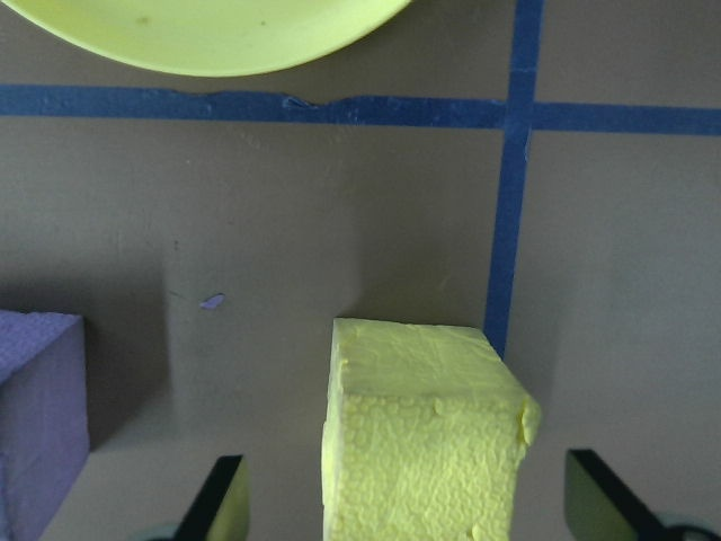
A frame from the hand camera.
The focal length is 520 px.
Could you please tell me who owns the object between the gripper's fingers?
I'm sorry, but the photo doesn't show who owns it.
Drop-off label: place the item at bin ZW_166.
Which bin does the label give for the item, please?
Bin ZW_166.
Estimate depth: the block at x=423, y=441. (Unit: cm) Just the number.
14.9
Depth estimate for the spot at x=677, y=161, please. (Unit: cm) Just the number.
20.2
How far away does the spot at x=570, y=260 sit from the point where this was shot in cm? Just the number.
20.9
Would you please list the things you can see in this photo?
I can see a yellow block, part of a purple block, part of a round yellow dish, blue tape lines, a small purple scrap and two gripper fingertips on a grey-brown surface.
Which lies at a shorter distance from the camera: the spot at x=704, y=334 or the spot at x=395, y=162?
spot at x=395, y=162
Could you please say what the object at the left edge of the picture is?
It is a purple block, only partly in view.
